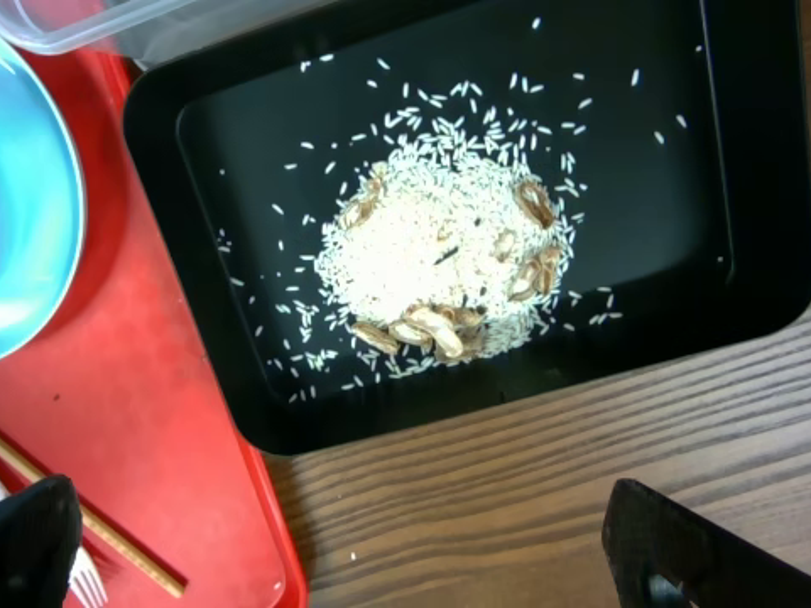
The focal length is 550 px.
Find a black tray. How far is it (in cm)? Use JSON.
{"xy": [696, 233], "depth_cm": 26.9}
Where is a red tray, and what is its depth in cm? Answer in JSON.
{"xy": [103, 399], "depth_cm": 30.8}
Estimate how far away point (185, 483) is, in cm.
32.0
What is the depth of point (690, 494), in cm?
31.0
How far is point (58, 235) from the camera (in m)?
0.276
